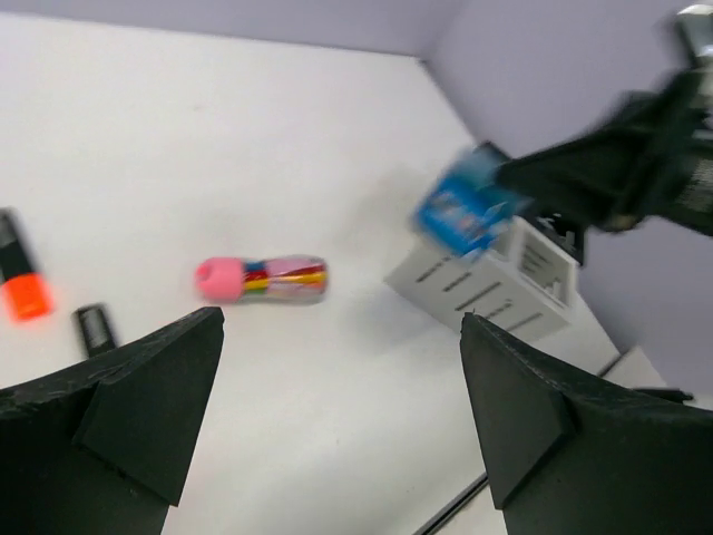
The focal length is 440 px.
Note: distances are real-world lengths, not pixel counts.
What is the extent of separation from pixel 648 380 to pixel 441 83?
688 millimetres

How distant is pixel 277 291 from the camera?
44.6cm

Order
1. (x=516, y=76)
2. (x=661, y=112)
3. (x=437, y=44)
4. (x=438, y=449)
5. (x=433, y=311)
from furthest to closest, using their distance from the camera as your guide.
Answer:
(x=437, y=44) > (x=516, y=76) > (x=433, y=311) > (x=438, y=449) > (x=661, y=112)

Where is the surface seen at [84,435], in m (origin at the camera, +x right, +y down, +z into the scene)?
(-0.048, 0.029, 0.076)

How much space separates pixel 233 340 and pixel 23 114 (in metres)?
0.314

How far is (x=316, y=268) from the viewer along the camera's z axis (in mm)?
461

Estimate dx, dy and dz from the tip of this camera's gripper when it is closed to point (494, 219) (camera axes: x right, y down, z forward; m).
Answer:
(0.102, -0.053, 0.154)

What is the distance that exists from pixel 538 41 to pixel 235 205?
61.7 cm

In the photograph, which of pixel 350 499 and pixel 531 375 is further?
pixel 350 499

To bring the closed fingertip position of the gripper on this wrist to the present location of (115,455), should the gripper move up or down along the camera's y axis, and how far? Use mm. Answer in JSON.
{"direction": "down", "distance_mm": 20}

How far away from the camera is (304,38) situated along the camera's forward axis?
28.43 inches

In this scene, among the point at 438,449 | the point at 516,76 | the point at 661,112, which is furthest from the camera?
the point at 516,76

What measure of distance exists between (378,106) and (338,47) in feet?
0.453

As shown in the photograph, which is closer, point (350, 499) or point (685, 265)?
point (350, 499)

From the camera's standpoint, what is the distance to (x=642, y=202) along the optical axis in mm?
268

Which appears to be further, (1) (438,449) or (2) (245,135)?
(2) (245,135)

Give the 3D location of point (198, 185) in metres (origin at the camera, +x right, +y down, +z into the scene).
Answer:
(-0.179, -0.098, 0.497)

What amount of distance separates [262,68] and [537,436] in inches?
26.82

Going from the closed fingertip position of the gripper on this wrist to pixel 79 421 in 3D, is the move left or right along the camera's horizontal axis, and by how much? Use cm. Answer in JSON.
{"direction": "left", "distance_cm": 4.2}

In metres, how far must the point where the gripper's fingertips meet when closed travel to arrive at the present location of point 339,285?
0.372

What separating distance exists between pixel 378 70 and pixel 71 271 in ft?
2.071

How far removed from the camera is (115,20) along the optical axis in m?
0.551

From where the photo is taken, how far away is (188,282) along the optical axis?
435mm

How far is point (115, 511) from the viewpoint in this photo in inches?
3.41

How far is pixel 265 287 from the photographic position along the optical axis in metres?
0.437

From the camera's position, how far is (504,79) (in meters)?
0.823

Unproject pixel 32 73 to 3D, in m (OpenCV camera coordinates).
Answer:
(-0.348, -0.213, 0.466)
